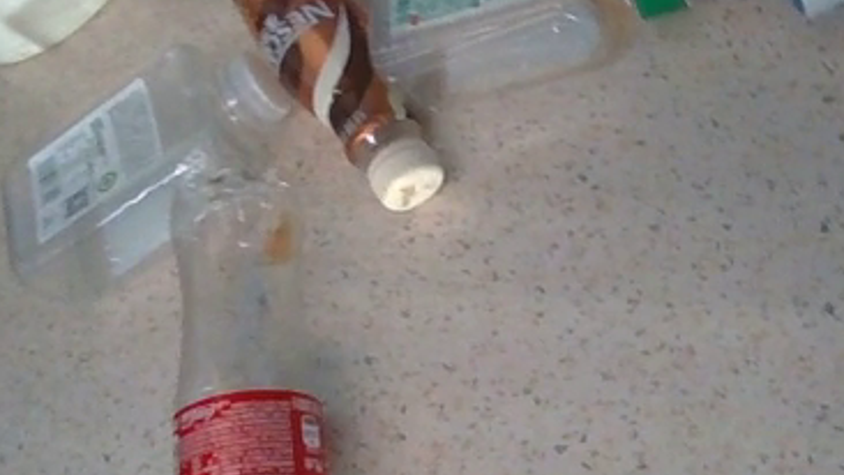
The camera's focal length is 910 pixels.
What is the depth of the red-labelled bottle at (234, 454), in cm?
35.8
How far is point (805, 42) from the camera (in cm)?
36.2
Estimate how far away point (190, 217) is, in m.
0.415
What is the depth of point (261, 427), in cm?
35.1
